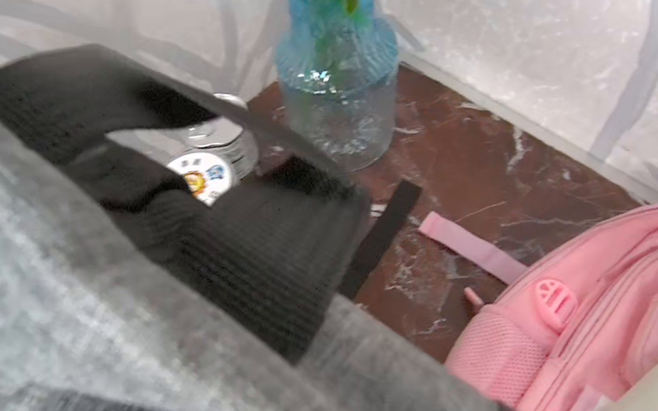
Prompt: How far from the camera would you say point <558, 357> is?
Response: Roughly 356 mm from the viewpoint.

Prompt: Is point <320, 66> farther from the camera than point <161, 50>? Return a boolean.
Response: False

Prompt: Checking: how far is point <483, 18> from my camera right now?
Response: Looks like 550 mm.

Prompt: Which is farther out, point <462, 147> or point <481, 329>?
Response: It's point <462, 147>.

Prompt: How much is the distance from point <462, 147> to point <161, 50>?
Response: About 363 mm, straight-line.

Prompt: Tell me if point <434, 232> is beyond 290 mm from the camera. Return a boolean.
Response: True

